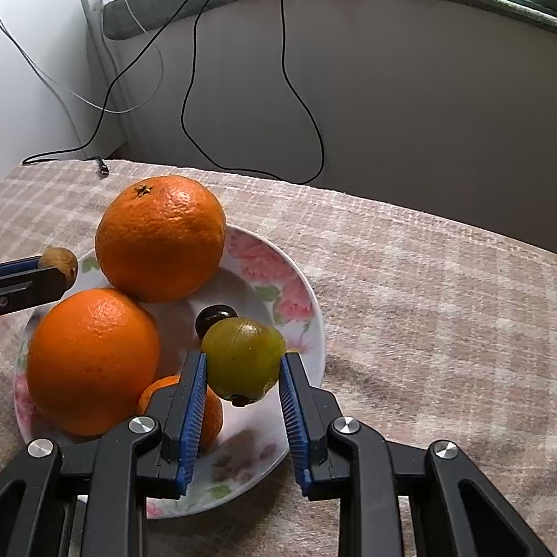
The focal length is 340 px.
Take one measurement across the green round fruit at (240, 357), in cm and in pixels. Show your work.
Physical size ≈ 3.2 cm
Opposite edges: (227, 400), (252, 320)
Size in pixels = √((252 - 227)² + (400 - 320)²) = 84 px
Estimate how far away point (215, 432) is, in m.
0.138
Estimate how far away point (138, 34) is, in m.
0.460
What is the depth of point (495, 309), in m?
0.178
